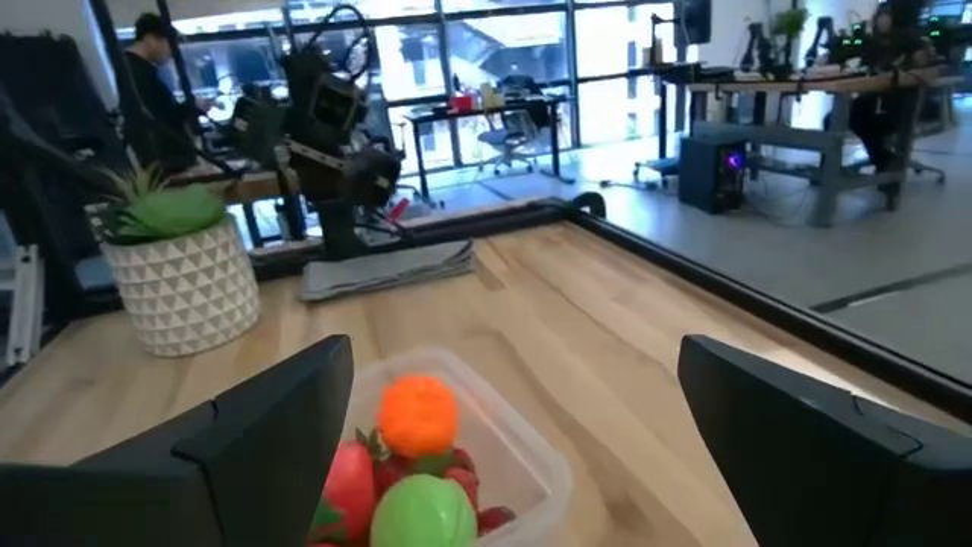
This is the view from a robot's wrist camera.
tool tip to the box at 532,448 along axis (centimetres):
18.0
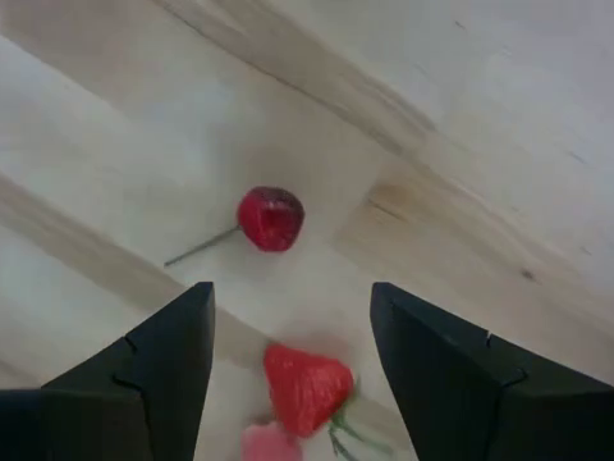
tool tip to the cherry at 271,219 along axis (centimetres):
3.2
